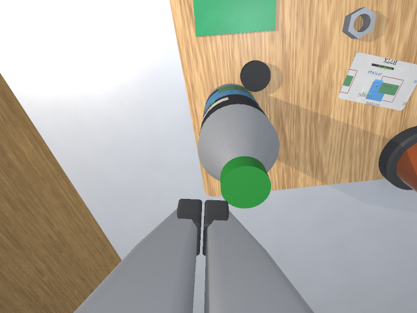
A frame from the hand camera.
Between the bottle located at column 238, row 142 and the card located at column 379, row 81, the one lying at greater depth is the card.
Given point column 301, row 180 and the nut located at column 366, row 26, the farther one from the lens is point column 301, row 180.
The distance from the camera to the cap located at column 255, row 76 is 276mm.
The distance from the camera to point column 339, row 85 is 290mm.
